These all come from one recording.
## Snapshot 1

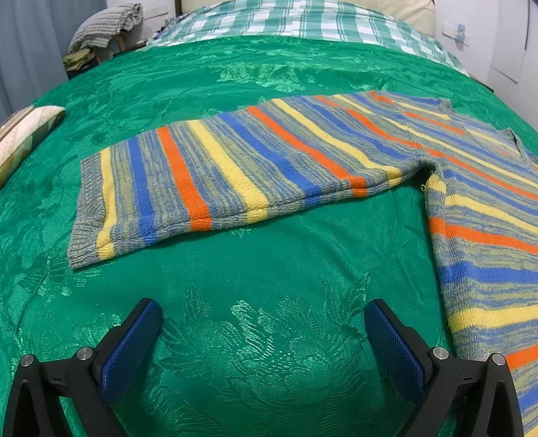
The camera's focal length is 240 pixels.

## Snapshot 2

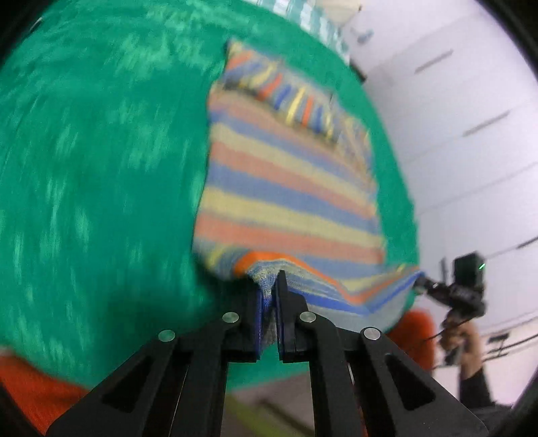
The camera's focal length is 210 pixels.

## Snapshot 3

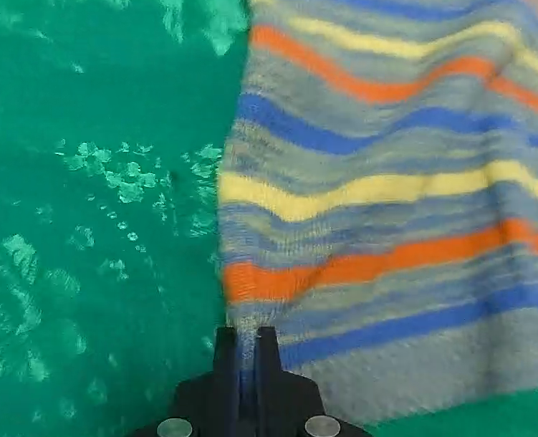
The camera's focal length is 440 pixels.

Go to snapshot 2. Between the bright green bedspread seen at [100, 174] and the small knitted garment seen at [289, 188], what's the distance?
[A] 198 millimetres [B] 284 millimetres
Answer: A
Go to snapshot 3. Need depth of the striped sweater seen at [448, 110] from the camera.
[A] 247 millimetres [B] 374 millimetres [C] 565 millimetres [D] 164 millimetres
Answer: D
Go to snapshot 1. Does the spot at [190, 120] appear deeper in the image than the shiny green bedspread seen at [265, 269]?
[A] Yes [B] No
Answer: A
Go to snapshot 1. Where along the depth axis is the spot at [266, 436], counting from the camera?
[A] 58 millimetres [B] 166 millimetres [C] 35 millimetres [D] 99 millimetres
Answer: A
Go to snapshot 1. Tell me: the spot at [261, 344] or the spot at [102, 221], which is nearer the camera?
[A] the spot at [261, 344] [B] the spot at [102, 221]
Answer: A
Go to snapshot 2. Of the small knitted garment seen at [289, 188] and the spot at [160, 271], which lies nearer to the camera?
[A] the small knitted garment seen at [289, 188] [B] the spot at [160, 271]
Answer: B
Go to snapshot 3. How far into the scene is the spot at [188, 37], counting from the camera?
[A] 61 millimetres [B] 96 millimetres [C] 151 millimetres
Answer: C
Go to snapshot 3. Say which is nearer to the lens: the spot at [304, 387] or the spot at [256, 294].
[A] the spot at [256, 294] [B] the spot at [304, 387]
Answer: B
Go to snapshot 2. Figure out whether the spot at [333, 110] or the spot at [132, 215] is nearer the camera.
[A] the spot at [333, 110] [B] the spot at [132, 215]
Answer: B
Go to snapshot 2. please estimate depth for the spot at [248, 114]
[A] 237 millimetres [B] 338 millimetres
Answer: A
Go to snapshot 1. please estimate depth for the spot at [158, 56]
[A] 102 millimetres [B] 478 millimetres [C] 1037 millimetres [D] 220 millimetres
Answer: B
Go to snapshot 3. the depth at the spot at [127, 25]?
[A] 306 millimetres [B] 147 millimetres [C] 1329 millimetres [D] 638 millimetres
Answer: B
